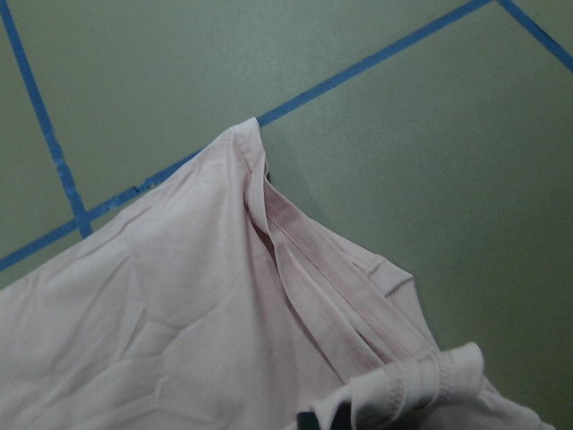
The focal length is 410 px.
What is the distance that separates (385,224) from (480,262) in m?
0.07

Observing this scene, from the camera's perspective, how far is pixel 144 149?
1.126 ft

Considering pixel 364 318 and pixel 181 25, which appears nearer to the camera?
pixel 364 318

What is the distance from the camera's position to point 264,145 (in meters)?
0.33

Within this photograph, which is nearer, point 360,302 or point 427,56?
point 360,302

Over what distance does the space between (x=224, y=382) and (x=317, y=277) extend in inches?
3.52

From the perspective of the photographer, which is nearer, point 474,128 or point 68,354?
point 68,354

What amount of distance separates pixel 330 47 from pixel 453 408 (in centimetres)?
29.1

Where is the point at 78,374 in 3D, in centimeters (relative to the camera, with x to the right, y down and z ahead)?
(-14.2, 10.9, 28.0)

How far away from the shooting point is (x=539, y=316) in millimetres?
261

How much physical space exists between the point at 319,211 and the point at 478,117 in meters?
0.14

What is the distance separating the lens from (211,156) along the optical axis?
32.5 centimetres

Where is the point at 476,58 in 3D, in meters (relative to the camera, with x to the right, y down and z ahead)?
(0.154, -0.126, 0.336)

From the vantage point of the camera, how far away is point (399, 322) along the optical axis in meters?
0.26

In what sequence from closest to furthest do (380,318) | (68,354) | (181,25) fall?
(380,318) < (68,354) < (181,25)

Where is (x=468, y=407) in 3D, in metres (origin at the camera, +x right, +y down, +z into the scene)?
(0.085, 0.091, 0.194)

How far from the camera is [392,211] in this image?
297 millimetres

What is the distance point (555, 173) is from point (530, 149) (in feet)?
0.08

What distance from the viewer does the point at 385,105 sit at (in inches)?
13.02

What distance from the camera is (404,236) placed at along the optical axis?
0.951ft

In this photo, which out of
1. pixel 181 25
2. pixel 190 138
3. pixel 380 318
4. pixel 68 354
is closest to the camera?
pixel 380 318

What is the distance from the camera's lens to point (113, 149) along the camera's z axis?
0.35 meters

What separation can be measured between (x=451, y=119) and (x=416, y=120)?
0.03 m
